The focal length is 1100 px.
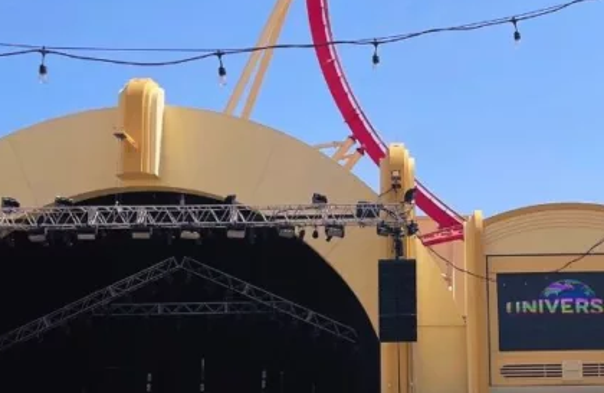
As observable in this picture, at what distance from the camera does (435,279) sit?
3529cm

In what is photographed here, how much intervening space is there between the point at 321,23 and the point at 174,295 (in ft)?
37.8

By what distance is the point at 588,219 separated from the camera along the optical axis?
34692mm

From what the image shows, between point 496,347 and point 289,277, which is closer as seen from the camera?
point 496,347

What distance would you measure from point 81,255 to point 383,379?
1341cm

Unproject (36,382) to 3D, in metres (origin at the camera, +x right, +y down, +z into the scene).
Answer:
(-10.09, 7.12, 43.45)

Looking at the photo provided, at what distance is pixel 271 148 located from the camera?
36792 mm

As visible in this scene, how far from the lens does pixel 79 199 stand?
37.3 meters

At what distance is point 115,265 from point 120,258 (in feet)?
1.76

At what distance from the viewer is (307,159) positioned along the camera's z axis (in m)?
36.5

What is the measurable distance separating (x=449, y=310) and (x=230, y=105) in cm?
1189

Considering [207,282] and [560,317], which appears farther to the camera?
[207,282]

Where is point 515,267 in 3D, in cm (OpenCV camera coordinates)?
(675, 223, 3442)

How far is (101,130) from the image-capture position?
123 feet

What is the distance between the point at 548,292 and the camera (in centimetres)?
3437

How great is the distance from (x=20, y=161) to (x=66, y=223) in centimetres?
513

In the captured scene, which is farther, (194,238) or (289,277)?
(289,277)

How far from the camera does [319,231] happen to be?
36675 millimetres

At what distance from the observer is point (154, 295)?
1607 inches

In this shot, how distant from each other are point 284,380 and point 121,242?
389 inches

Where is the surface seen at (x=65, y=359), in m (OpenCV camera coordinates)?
(-9.12, 6.32, 43.95)
